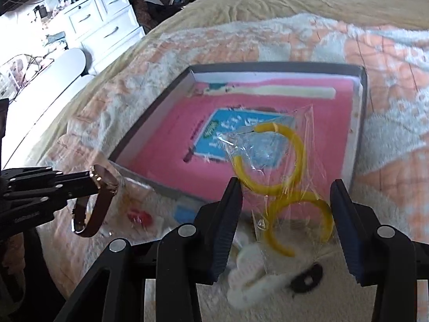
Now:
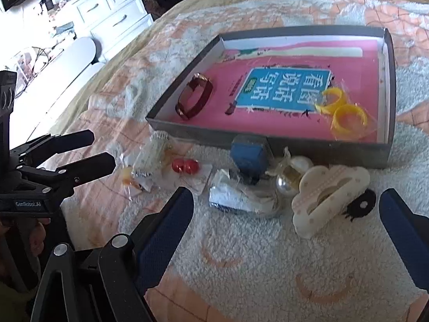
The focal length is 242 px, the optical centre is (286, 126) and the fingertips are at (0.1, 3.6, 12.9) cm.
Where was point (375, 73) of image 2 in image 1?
[346, 121]
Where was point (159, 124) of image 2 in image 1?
[118, 168]
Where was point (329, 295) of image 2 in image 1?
out of view
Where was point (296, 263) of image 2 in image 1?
out of view
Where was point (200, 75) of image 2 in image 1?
[166, 112]
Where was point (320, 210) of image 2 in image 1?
[254, 289]
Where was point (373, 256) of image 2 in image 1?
out of view
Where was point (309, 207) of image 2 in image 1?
[245, 283]
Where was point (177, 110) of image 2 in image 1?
[138, 152]
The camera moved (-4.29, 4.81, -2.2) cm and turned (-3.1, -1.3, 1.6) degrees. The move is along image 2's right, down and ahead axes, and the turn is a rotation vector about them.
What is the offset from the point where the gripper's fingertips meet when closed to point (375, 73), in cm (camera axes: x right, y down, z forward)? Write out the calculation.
In image 1: (346, 121)
Lens distortion: too large to triangulate
Depth ≈ 31.1 cm
Right of the camera ≈ 12.3 cm
Down from the camera ≈ -7.2 cm
Offset = (right, down, depth) - fingertips = (12.3, -7.2, 31.1) - (0.1, 3.6, 12.9) = (12.2, -10.8, 18.2) cm
Between the fingers? no
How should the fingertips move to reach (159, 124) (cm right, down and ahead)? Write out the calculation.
In image 1: (118, 168)
Lens distortion: too large to triangulate
Depth ≈ 28.2 cm
Right of the camera ≈ -16.4 cm
Down from the camera ≈ -0.2 cm
Offset = (right, down, depth) - fingertips = (-16.4, -0.2, 28.2) - (0.1, 3.6, 12.9) = (-16.5, -3.8, 15.3) cm
Between the fingers? no
